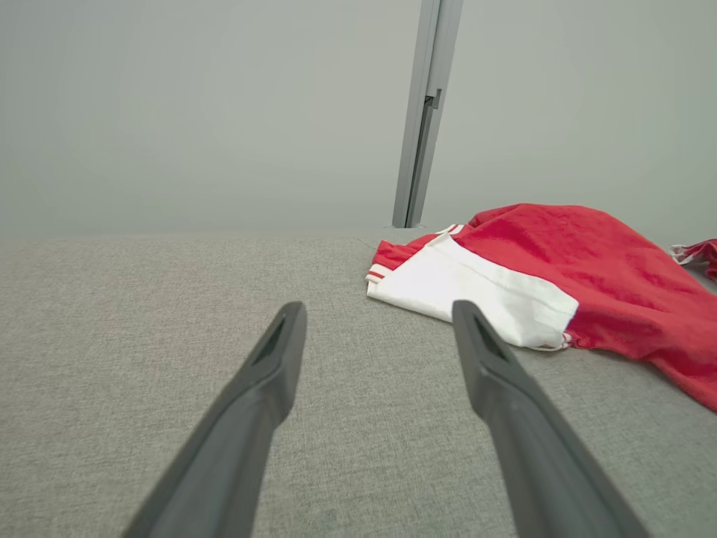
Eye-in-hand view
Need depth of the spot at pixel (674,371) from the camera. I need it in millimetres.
227 mm
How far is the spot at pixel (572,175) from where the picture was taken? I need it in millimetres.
774 mm
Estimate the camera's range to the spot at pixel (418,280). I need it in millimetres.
291 mm
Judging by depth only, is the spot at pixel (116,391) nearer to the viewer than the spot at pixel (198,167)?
yes
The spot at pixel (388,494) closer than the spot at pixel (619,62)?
yes
